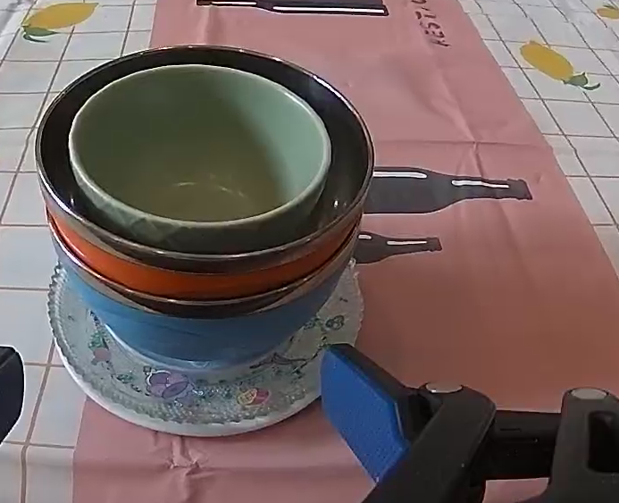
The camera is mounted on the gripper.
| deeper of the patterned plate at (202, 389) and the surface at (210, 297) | the patterned plate at (202, 389) |
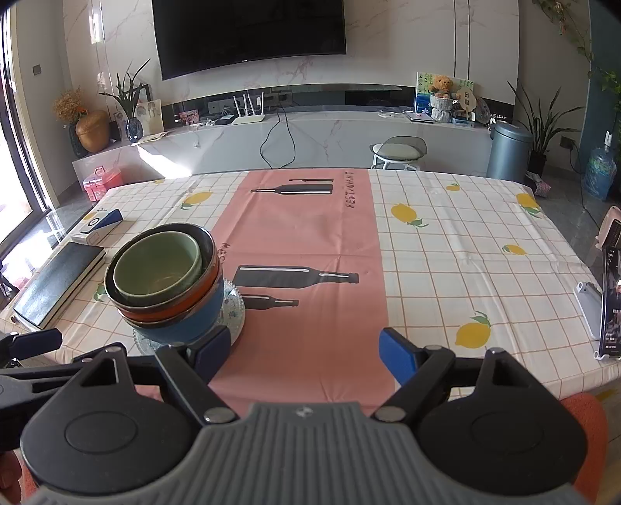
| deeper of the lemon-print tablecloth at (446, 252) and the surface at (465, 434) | the lemon-print tablecloth at (446, 252) |
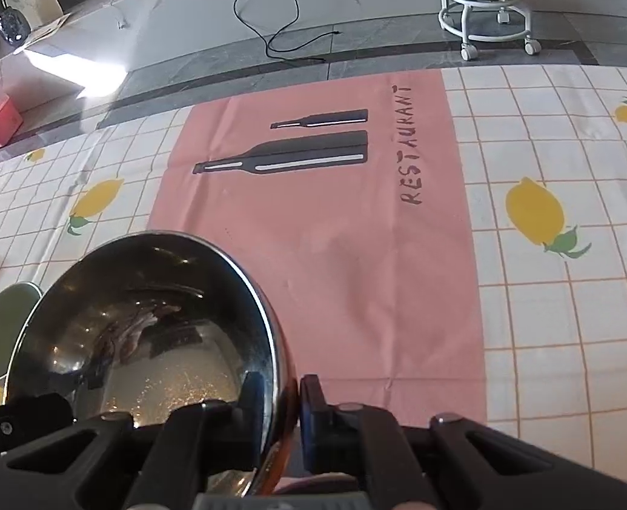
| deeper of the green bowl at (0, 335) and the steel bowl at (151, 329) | the green bowl |
